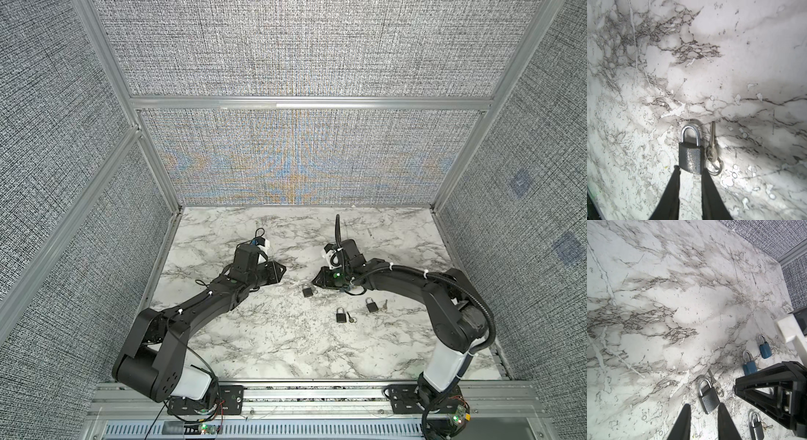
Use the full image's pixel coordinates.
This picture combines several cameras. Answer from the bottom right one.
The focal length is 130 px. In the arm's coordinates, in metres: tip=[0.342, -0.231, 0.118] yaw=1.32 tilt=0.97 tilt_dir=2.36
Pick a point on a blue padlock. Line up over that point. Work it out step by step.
Blue padlock: pixel (750, 366)
Spot straight below the gripper: (653, 398)
Gap right in the picture ≈ 0.207 m
Gap up in the picture ≈ 0.050 m
Picture right, in the arm's axes = (cos(yaw), sin(yaw)) = (cos(1.32), sin(1.32)) = (0.248, 0.969)
Picture up, in the arm's axes = (-sin(yaw), cos(yaw)) = (-0.969, 0.248)
Move = gap right × picture right + gap up × picture up = 0.207 × (0.248, 0.969) + 0.050 × (-0.969, 0.248) = (0.003, 0.213) m
New position = tip + move = (0.342, -0.231) + (0.003, 0.213) = (0.345, -0.018) m
Length of the move = √(0.003² + 0.213²) = 0.213 m
Lined up already (within 0.02 m)? 0.213 ≥ 0.02, so no
